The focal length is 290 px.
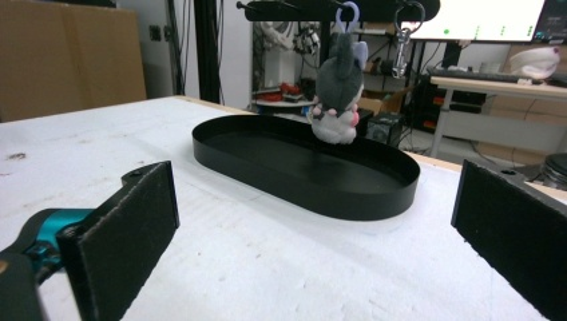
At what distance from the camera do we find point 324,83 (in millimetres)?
326

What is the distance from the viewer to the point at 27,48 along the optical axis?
1465mm

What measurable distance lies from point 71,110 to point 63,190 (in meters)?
1.724

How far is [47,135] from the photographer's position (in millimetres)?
433

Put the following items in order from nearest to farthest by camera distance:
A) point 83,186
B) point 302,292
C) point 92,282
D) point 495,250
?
point 92,282 → point 495,250 → point 302,292 → point 83,186

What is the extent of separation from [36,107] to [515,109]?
282.5 centimetres

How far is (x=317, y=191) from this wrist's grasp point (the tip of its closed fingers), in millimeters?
158

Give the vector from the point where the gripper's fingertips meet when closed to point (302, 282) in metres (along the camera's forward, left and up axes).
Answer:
(0.085, -0.005, -0.077)

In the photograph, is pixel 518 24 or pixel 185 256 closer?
pixel 185 256

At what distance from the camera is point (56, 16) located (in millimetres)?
1531

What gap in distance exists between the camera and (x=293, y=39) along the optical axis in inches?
126.51

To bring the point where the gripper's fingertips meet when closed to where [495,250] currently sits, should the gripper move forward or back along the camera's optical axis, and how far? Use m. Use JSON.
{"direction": "back", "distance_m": 0.037}

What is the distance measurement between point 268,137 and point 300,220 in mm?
216

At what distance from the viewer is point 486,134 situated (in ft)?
5.543

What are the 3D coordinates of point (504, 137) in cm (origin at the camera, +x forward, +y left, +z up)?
(165.0, -126.8, 13.1)

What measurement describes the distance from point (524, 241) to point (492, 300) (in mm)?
165

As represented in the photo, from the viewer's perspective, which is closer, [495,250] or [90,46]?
[495,250]

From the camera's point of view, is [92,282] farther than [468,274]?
No

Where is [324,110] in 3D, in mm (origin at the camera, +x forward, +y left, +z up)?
(344, -48, 59)

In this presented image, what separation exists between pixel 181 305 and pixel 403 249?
0.170 meters

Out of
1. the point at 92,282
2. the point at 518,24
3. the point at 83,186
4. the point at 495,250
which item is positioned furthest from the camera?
the point at 518,24

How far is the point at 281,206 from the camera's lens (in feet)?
0.931

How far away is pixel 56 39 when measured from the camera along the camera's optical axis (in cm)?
154.5

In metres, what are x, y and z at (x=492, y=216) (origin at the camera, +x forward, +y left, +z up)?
(0.077, -0.056, -0.015)

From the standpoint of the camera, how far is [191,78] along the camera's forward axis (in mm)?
1959

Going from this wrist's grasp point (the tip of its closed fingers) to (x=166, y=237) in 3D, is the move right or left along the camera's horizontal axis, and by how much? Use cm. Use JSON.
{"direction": "left", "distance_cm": 4.3}
